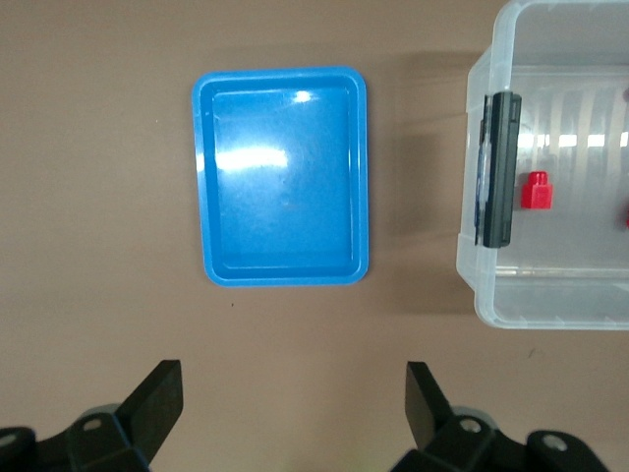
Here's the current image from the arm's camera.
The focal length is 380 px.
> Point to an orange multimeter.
Not visible
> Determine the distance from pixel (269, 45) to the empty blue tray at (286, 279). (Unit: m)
Approx. 0.367 metres
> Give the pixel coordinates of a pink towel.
No pink towel in this image
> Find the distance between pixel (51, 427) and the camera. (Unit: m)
Approx. 0.702 metres
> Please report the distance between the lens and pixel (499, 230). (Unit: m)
Approx. 0.449 metres
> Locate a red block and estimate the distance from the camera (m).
(536, 190), 0.572 metres
